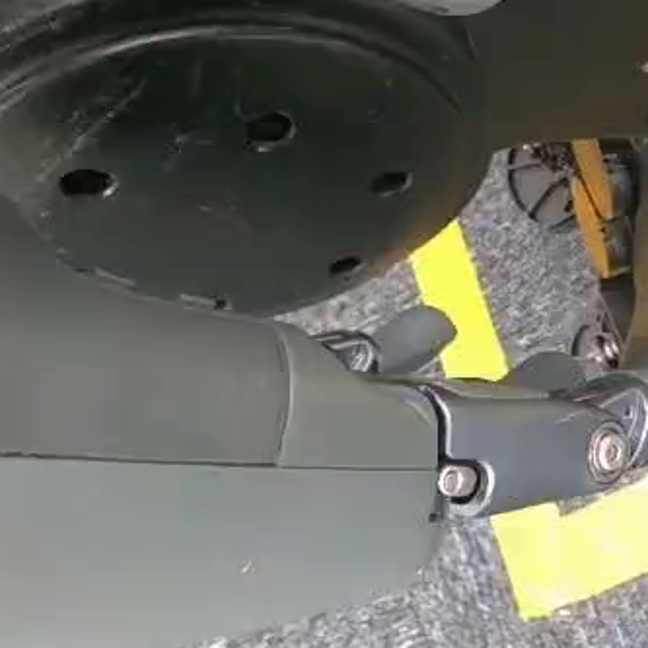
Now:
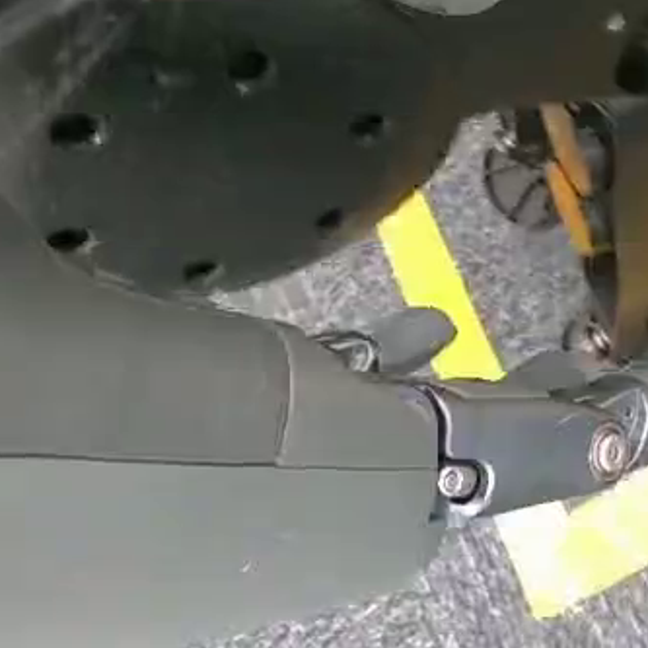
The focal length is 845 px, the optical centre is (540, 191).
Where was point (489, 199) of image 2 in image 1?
[509, 193]
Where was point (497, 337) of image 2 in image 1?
[506, 336]
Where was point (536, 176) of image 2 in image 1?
[558, 177]
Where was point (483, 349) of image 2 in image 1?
[492, 345]
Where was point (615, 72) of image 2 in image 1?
out of view
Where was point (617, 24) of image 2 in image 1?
out of view
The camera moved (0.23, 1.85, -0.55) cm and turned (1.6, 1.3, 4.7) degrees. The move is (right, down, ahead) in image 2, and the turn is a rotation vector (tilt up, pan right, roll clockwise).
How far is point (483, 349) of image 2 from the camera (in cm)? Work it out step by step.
Same point in image 1: (492, 345)
Lens distortion: small
Without the rotation = (492, 345) rotated by (-1.6, -1.3, -4.7) degrees = (486, 374)
Shift in y = 374 - 349 = 25 px
Pixels from centre = 374 - 191 = 183 px
Depth = (focal length * move down - pixels from centre * move ahead) / shift = (845 * 1.85 - 183 * (-0.55)) / 25 = (1563.25 - (-100.65)) / 25 = 1663.9 / 25 = 66.6 cm
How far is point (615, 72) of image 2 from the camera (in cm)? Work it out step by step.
Same point in image 1: out of view, so can't triangulate
Estimated depth: about 26.8 cm
